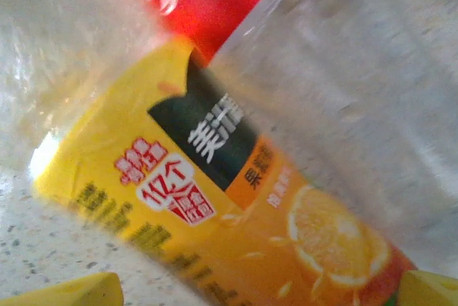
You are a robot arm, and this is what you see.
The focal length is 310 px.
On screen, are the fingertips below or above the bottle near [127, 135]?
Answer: The fingertips appear below the bottle near [127, 135] in the 2D image.
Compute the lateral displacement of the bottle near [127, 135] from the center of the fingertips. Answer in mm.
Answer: Estimate: 31 mm left.
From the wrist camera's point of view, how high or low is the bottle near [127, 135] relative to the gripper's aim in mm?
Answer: It's 48 mm up.
